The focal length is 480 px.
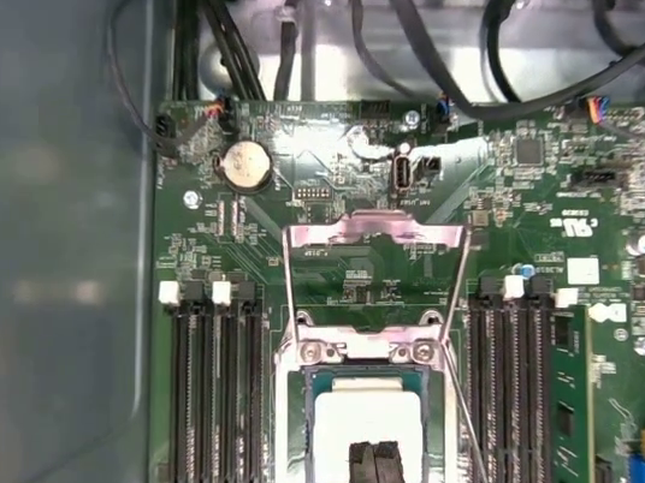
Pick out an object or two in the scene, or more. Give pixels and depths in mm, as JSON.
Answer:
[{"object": "green motherboard", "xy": [526, 213], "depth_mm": 207}, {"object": "black-framed socket", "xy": [366, 413], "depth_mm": 190}]

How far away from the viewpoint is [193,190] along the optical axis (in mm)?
212

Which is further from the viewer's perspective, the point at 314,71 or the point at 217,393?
the point at 314,71

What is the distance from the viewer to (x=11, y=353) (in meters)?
0.12

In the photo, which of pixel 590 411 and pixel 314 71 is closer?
pixel 590 411

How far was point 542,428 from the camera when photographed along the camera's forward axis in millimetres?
193

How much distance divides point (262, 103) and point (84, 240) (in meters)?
0.10

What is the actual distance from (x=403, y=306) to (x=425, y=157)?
6.4cm

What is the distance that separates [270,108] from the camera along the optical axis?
21.6 centimetres

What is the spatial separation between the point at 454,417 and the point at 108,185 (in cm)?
16.4

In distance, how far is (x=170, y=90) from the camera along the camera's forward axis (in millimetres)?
230

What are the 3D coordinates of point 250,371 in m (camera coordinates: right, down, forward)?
(-0.030, 0.055, 0.199)

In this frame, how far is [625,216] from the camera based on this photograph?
20.5 centimetres

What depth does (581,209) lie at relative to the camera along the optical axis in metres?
0.21

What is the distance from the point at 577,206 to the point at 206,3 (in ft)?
0.64

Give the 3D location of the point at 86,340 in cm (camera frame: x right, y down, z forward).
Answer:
(-7.8, 3.3, 15.8)

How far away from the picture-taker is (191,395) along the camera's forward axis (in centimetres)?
20.0

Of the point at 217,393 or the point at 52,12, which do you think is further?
the point at 217,393
